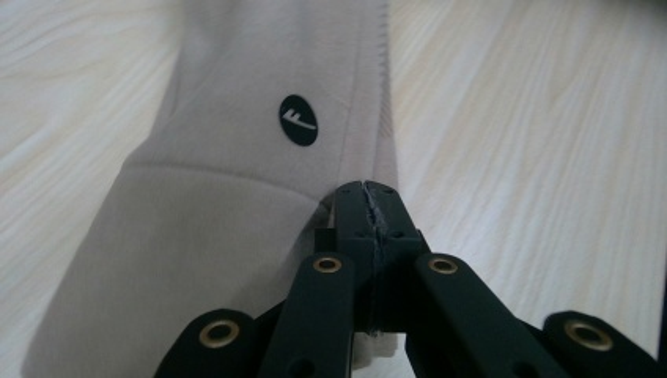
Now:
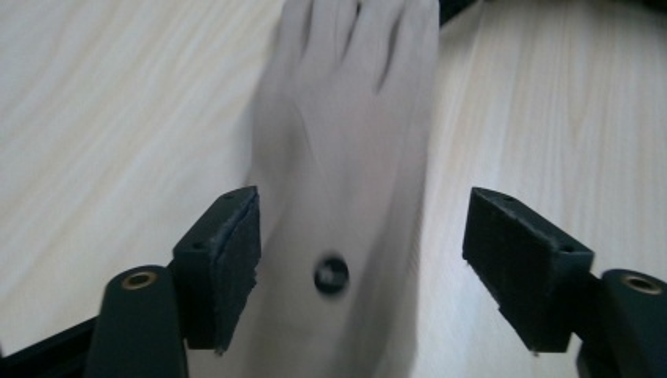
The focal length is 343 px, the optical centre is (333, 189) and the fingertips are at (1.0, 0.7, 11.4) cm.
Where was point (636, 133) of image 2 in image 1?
[623, 114]
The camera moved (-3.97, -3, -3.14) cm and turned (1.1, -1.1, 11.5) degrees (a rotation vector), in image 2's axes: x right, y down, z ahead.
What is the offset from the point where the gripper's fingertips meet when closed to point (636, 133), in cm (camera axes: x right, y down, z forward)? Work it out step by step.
Match in image 1: (623, 114)
Lens distortion: small
Without the rotation = (623, 114) rotated by (-1.1, 1.1, -11.5) degrees = (612, 62)
Disparity in y = 62 − 133 = -71 px
Pixels from centre = 62 − 189 = -127 px
Depth = (focal length × move down − pixels from centre × move ahead) / disparity = (343 × (-3) − (-127) × (-3.14)) / (-71) = (-1029 − 398.78) / (-71) = -1427.78 / (-71) = 20.1 cm
Right of the camera ≈ 18.0 cm
Down from the camera ≈ -3.3 cm
Offset = (right, down, depth) − fingertips = (18.0, -3.3, 20.1) − (1.0, 0.7, 11.4) = (17.0, -4.0, 8.7) cm
Is that point where the fingertips would close? no
